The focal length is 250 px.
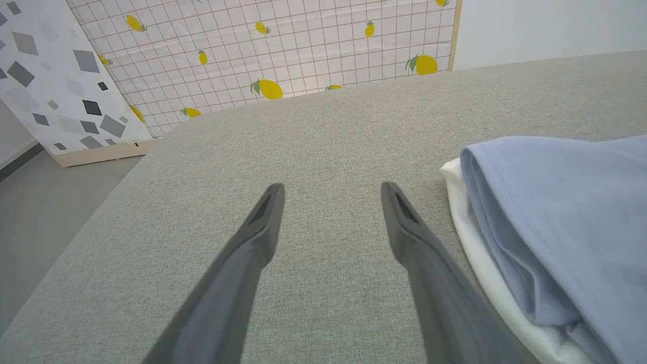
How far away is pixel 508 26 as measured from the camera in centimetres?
93.7

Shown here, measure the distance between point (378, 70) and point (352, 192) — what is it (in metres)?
0.776

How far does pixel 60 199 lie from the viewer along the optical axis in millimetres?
949

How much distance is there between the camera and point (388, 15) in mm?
770

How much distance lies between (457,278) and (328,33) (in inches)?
34.73

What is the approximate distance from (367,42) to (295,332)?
0.873 metres

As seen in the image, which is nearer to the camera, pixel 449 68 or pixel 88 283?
pixel 88 283

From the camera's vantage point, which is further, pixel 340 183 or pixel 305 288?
pixel 340 183

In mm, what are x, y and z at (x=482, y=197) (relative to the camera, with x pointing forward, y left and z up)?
(165, -109, -16)

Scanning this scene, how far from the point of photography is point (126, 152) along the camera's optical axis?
1067 millimetres

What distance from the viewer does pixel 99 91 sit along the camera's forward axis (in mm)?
886

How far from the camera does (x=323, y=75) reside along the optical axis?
0.884 meters

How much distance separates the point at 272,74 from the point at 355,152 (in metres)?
0.726

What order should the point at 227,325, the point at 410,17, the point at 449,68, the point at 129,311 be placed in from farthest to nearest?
the point at 449,68 > the point at 410,17 > the point at 129,311 > the point at 227,325

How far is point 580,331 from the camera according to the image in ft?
0.373

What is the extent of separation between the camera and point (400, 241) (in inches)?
3.26

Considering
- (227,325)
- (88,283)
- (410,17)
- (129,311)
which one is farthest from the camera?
(410,17)

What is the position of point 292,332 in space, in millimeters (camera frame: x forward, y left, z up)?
(158, 19, -103)

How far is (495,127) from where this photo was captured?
0.260m

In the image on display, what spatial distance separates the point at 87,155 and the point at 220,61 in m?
0.804

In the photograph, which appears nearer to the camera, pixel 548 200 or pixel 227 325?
pixel 227 325

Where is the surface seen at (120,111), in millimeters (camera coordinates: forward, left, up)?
(942, 796, 243)

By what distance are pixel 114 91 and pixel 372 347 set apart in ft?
3.838
